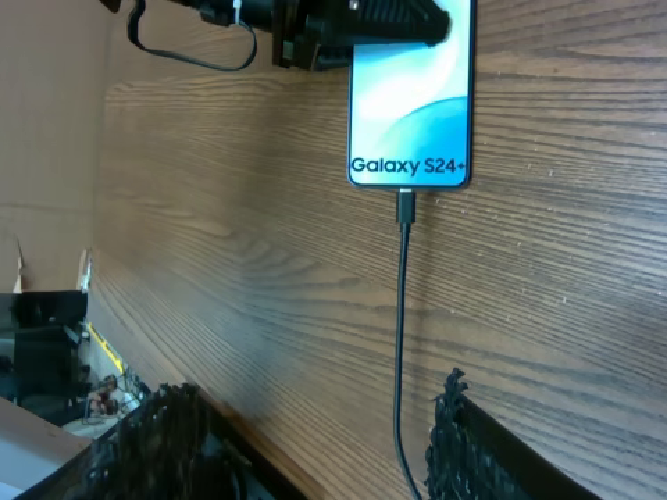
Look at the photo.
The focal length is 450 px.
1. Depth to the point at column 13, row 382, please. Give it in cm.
The estimated depth of the point at column 13, row 382 from the camera is 305.6 centimeters.
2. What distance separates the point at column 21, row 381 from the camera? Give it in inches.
From the lens, the point at column 21, row 381 is about 121.5 inches away.
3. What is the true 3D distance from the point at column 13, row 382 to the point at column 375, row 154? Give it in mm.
The direct distance between the point at column 13, row 382 and the point at column 375, row 154 works out to 3700 millimeters.
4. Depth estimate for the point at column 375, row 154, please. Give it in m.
The point at column 375, row 154 appears at a camera distance of 0.309 meters.
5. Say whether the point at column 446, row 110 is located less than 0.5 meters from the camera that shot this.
yes
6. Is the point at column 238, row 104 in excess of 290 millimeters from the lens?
yes
